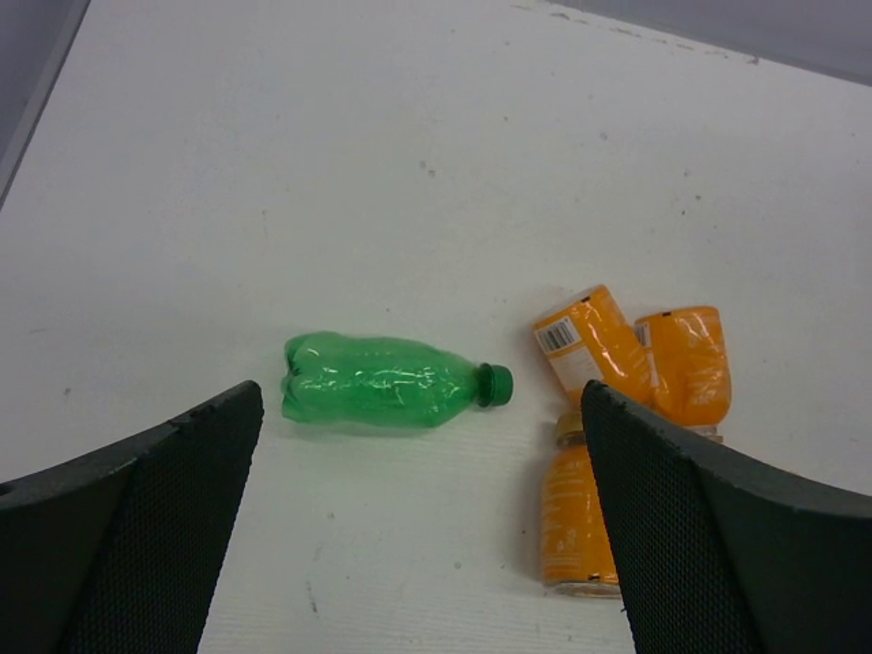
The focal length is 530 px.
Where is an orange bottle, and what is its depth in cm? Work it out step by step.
Location: (586, 337)
Opposite edges: (558, 379), (634, 336)
Size in pixels = √((634 − 558)² + (379 − 336)²) = 87 px
Actual size ≈ 6.3 cm
Distance from the camera = focal length × actual size ÷ size in pixels = 530 × 6.3 ÷ 87 = 38.4 cm
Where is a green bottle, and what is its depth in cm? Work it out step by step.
Location: (386, 382)
Opposite edges: (288, 376), (511, 387)
Size in pixels = √((511 − 288)² + (387 − 376)²) = 223 px
Actual size ≈ 15.5 cm
Distance from the camera = focal length × actual size ÷ size in pixels = 530 × 15.5 ÷ 223 = 36.8 cm
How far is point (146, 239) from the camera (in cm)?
38.9
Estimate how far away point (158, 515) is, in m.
0.093
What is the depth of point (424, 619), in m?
0.346
